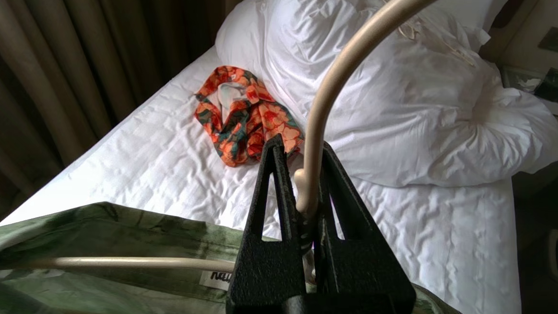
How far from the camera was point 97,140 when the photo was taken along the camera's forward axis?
5.206 feet

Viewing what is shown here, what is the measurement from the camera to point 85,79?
1422 mm

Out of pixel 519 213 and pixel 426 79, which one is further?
pixel 519 213

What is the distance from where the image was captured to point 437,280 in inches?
27.47

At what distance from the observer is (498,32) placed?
52.36 inches

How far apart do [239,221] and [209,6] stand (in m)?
1.533

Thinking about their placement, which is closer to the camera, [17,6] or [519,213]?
[17,6]

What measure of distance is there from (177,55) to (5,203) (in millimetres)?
1177

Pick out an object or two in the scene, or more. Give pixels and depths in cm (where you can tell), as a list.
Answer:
- hanger (339, 69)
- orange patterned garment (247, 116): 86.6 cm

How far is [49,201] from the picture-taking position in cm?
75.0

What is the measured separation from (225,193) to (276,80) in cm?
37.0

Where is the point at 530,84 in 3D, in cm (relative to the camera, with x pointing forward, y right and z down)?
(131.9, 107.3, -30.9)

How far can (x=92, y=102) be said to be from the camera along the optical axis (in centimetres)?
148.3

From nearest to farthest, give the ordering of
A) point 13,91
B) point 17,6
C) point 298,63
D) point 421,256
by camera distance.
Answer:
point 421,256
point 298,63
point 17,6
point 13,91

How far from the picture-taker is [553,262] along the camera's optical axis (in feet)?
3.595

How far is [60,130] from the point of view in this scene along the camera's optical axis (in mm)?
1378

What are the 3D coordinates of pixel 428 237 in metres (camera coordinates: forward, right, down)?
(0.772, 0.372, 0.201)

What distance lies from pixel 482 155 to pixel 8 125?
72.52 inches
